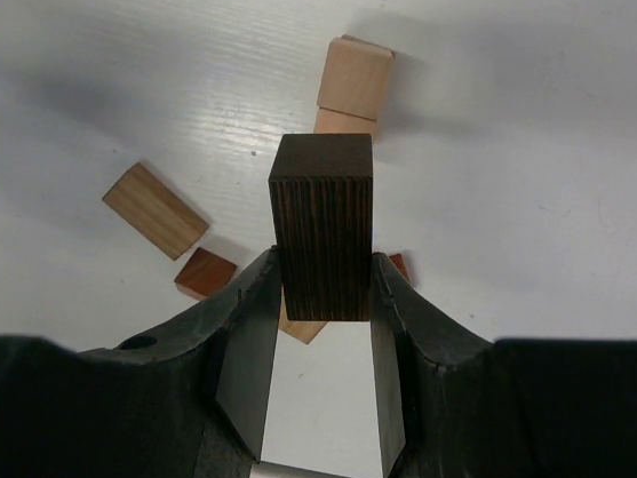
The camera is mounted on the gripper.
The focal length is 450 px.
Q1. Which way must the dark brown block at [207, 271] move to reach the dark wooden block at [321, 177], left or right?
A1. Right.

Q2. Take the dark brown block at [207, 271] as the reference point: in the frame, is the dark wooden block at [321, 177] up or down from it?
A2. Up.

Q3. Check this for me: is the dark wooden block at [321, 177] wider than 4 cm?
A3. No.

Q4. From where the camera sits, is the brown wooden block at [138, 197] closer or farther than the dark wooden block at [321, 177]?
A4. Farther.

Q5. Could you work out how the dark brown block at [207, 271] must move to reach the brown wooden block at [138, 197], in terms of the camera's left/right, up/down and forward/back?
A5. 3.8 cm to the left, 4.7 cm up, 1.3 cm back.

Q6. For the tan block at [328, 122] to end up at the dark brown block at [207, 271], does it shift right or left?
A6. Left.

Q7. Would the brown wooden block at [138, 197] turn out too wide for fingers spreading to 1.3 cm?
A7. Yes.

